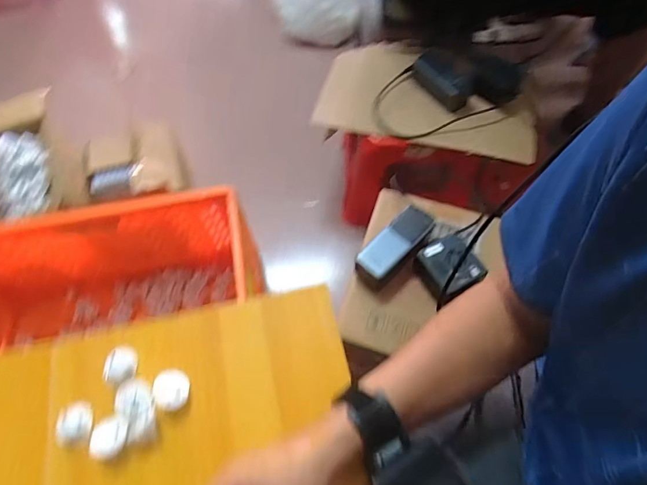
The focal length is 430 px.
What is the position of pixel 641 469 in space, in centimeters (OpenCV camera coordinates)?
(18.9, 13.5, 26.6)

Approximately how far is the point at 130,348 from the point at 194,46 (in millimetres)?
1092

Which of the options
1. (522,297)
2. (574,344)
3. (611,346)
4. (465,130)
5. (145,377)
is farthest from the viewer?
(465,130)

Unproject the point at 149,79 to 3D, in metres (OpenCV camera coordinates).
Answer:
(-0.552, -0.516, 1.344)

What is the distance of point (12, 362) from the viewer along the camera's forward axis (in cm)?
46.4

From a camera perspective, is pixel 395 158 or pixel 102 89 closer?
pixel 395 158

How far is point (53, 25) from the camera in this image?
1.37 meters

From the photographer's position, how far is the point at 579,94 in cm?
109.1

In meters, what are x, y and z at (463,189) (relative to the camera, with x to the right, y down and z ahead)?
(0.344, -0.131, 1.085)

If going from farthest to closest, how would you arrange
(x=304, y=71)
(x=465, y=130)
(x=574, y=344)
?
(x=304, y=71)
(x=465, y=130)
(x=574, y=344)

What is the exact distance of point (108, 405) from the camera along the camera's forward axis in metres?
0.42

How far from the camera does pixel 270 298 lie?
45.9 centimetres

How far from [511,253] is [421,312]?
27.4cm

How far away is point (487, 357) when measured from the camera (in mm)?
388

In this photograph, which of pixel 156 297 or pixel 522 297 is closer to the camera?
pixel 522 297

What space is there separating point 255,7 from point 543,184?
1129mm

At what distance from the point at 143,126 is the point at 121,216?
69.3 centimetres

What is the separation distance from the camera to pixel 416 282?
655 millimetres

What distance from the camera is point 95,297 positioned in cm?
98.2

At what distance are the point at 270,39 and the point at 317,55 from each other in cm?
14.9

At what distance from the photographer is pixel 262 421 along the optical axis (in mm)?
423

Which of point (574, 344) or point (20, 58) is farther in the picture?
point (20, 58)

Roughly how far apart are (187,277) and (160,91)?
70.9 cm
